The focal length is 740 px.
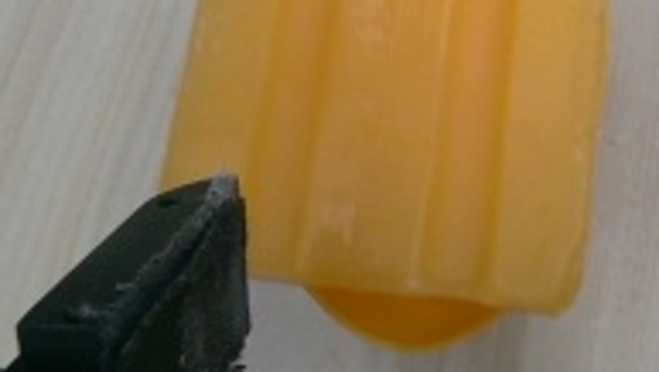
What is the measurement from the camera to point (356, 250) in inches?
4.76

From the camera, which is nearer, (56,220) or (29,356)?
(29,356)

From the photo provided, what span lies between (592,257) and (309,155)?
10.0 cm

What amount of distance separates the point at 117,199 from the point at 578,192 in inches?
5.90

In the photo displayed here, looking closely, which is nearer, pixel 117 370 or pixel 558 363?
pixel 117 370

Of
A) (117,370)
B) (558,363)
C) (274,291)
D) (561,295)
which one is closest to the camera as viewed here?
(117,370)

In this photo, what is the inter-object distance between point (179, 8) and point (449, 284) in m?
0.153

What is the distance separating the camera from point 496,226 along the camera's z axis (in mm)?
116

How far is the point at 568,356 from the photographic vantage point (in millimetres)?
186

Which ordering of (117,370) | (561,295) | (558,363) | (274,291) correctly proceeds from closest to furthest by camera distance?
(117,370) < (561,295) < (558,363) < (274,291)

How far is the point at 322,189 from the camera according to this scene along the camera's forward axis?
12.4 centimetres

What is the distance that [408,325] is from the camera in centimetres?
13.9

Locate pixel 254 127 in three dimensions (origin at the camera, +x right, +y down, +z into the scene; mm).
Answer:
(-12, -10, 129)

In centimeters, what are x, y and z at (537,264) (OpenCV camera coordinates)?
(3.3, 1.2, 11.4)

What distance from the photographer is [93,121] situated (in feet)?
0.770

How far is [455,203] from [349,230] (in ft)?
0.058

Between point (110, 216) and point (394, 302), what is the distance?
0.118 metres

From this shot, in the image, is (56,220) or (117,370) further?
(56,220)

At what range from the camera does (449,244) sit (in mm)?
118

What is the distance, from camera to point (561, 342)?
0.614 ft

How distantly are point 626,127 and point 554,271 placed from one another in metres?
0.098

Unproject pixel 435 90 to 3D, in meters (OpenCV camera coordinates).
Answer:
(0.018, -0.016, 0.122)

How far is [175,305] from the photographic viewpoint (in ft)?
0.252
